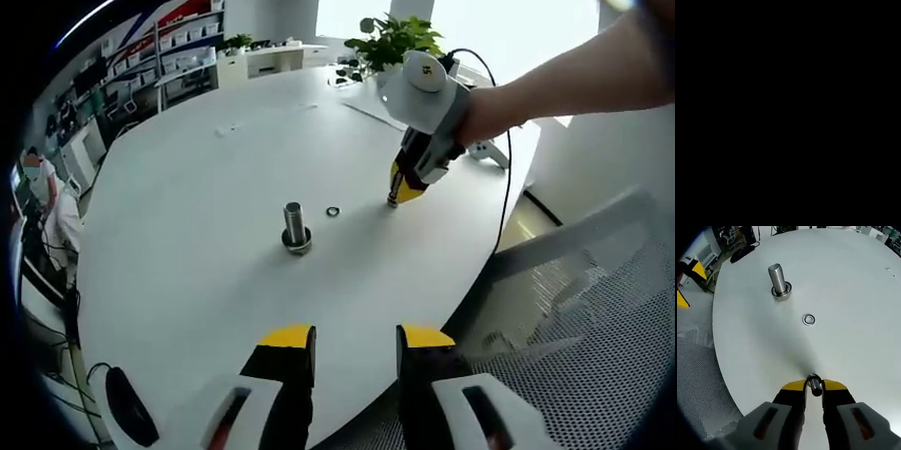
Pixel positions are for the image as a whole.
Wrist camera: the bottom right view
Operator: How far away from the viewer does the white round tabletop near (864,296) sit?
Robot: Approx. 5.7in.
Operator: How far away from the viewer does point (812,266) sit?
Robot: Approx. 7.1in.
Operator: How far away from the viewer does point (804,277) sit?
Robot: Approx. 6.9in.
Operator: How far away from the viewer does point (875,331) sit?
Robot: Approx. 5.0in.
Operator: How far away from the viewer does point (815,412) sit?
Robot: Approx. 4.7in.
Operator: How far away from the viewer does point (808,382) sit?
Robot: Approx. 5.0in.
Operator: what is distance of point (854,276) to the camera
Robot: Approx. 6.3in.
